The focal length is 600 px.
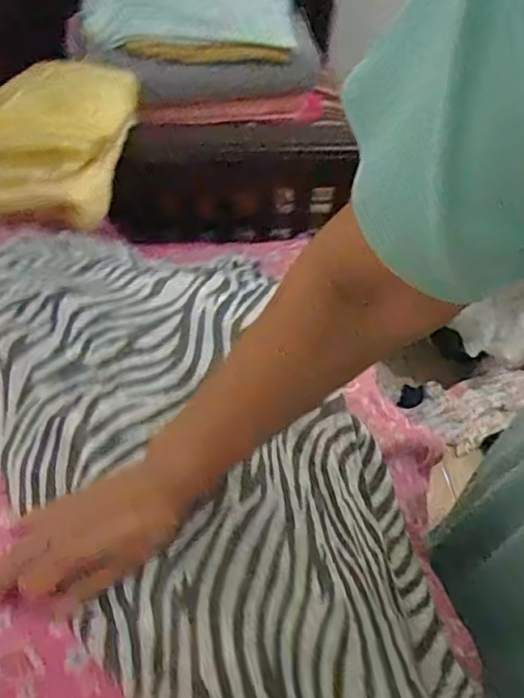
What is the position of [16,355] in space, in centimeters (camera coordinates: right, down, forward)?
(-21.4, 0.5, 52.2)

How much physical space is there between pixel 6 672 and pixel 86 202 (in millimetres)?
479

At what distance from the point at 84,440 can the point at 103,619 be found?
135mm

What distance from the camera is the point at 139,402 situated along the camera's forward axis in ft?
1.61

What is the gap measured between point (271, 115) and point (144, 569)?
70.6 centimetres

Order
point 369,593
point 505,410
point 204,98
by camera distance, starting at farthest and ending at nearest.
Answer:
point 505,410, point 204,98, point 369,593

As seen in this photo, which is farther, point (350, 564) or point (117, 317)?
point (117, 317)

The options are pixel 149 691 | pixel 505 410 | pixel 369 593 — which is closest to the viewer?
pixel 149 691

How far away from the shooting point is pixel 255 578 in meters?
0.41

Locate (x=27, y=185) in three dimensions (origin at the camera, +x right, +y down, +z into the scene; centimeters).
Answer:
(-25.9, -18.1, 65.6)

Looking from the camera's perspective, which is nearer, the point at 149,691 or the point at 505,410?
the point at 149,691

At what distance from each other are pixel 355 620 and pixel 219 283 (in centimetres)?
33.7

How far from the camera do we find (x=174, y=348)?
0.53m

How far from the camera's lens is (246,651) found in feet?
1.26

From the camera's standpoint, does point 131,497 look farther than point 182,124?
No

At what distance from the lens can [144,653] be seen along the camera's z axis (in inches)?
15.07

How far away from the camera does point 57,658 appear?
38.7 cm

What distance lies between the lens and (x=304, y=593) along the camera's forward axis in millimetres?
409

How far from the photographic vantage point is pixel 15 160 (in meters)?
0.64

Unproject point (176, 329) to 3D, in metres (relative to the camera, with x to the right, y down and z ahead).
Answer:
(-0.077, -0.018, 0.539)

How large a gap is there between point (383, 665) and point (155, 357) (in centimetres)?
28.9

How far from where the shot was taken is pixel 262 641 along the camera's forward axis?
0.39 meters

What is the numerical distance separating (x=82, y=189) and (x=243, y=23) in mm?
409
